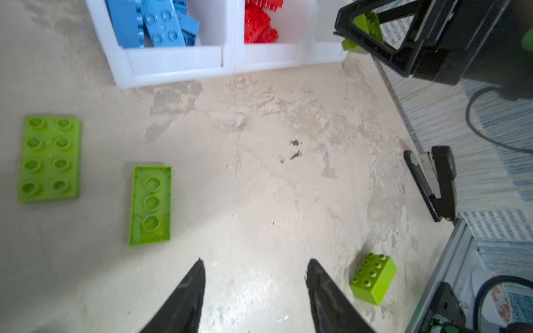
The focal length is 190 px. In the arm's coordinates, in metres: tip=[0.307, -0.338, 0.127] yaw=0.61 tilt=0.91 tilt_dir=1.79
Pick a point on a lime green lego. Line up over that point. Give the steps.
Lime green lego: pixel (48, 176)
Where the gripper would land: (206, 251)
Gap right in the picture: about -0.127 m
Gap up in the picture: about 0.054 m
Picture right, in the arm's axes = (cos(yaw), sin(yaw)) = (cos(0.61), sin(0.61)) = (0.820, 0.573)
Picture up, in the arm's axes = (-sin(yaw), cos(yaw)) = (-0.573, 0.820)
Move = gap right * picture right + gap up * picture up = -0.127 * (0.820, 0.573) + 0.054 * (-0.573, 0.820) = (-0.135, -0.028) m
Target = tip + move = (0.307, -0.338) + (-0.135, -0.028) = (0.172, -0.366) m
Length of the move = sqrt((-0.135)^2 + (-0.028)^2) = 0.138 m
Lined up already (within 0.02 m)? 0.138 >= 0.02, so no
